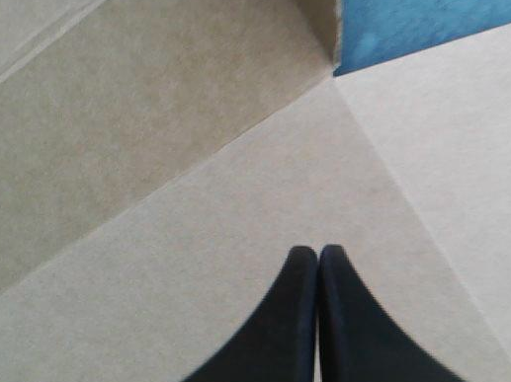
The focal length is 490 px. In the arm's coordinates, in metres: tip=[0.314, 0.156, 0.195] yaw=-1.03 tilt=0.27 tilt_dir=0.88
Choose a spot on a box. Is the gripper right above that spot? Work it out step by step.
Box: at (192, 187)
Where the gripper would land: (330, 200)
Offset right in the image ≈ -0.062 m
Offset up in the image ≈ 0.004 m
Image right, in the arm's axes = (cos(yaw), sin(yaw)) = (cos(-1.03), sin(-1.03)) = (0.515, -0.857)
Image up, in the arm's axes = (-sin(yaw), cos(yaw)) = (0.857, 0.515)
Move = offset right × image right + offset up × image up = -0.062 × (0.515, -0.857) + 0.004 × (0.857, 0.515) = (-0.029, 0.055) m
Goal = tip + move = (0.314, 0.156) + (-0.029, 0.055) = (0.285, 0.211) m
Length of the move = √((-0.029)² + 0.055²) = 0.062 m
Lined up (within 0.02 m)? 0.062 ≥ 0.02, so no
